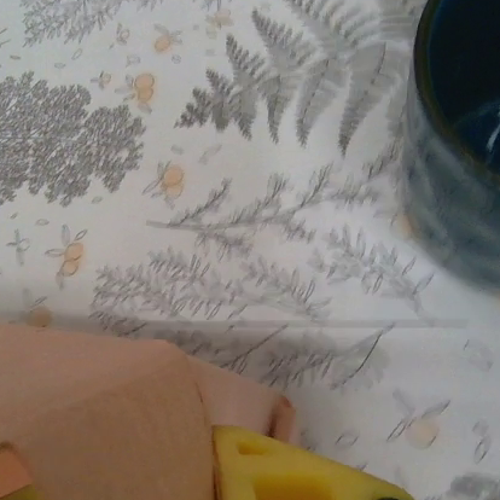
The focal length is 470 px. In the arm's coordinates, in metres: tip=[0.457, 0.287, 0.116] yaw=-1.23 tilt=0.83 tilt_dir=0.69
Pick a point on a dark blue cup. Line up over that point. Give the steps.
Dark blue cup: pixel (459, 198)
Where the gripper would land: (286, 439)
Error right in the picture ≈ 0.060 m
Error up in the picture ≈ 0.057 m
Picture right, in the arm's axes = (cos(yaw), sin(yaw)) = (cos(-1.23), sin(-1.23)) = (0.334, -0.942)
Picture up, in the arm's axes = (-sin(yaw), cos(yaw)) = (0.942, 0.334)
Move = error right × picture right + error up × picture up = 0.060 × (0.334, -0.942) + 0.057 × (0.942, 0.334) = (0.074, -0.037) m
New position = tip + move = (0.457, 0.287) + (0.074, -0.037) = (0.531, 0.250) m
Length of the move = √(0.074² + (-0.037)²) = 0.083 m
Lined up to begin with (within 0.02 m)? 0.083 ≥ 0.02, so no
